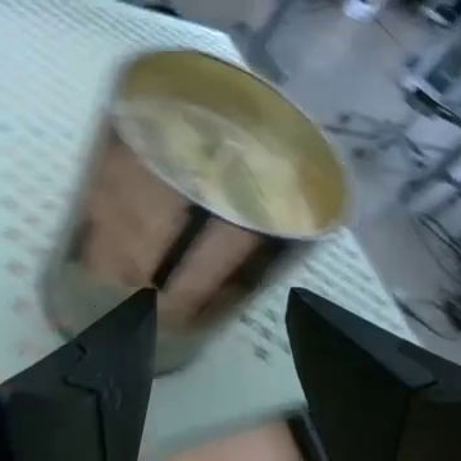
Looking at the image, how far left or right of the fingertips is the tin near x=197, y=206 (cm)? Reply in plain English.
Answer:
The TCP must translate sideways to align with the tin near x=197, y=206, by 0.7 cm left.
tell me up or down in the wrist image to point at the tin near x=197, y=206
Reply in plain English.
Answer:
In the camera picture, the vertical way to aim at the tin near x=197, y=206 is up.
